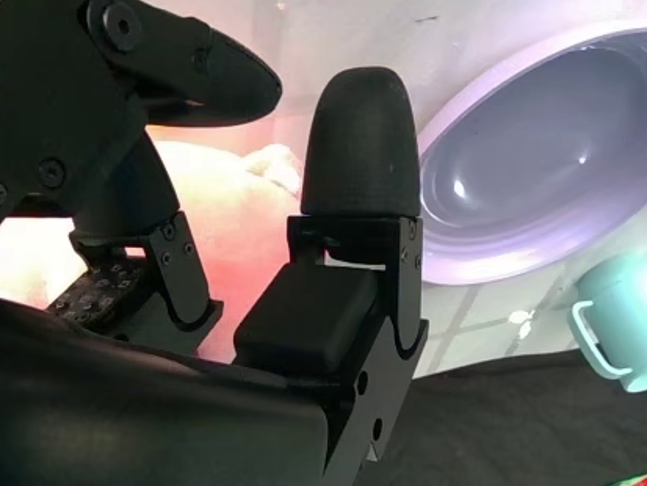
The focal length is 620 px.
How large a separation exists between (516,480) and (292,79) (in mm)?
794

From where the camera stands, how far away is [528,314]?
0.54 metres

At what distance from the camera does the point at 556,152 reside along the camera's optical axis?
357mm

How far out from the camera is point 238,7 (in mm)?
229

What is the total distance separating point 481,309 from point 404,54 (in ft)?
0.93

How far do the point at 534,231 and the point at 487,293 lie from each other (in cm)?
9.1

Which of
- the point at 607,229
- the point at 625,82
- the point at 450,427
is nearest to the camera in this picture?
the point at 625,82

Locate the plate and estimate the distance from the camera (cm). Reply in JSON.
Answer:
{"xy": [574, 149], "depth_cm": 35.8}

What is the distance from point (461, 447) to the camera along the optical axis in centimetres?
86.8

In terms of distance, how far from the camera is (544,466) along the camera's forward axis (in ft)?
2.98

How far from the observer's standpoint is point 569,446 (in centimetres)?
94.5

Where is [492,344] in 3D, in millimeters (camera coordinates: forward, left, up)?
(570, -158, -95)

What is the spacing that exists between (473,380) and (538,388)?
0.12 m

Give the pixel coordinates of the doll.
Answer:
[249, 217]

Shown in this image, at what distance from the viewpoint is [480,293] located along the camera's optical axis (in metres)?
0.47

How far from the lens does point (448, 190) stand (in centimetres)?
35.0

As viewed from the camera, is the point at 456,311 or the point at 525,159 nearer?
the point at 525,159

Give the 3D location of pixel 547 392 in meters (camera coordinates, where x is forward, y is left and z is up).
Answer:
(0.985, -0.365, -0.244)

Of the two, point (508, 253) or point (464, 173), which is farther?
point (508, 253)
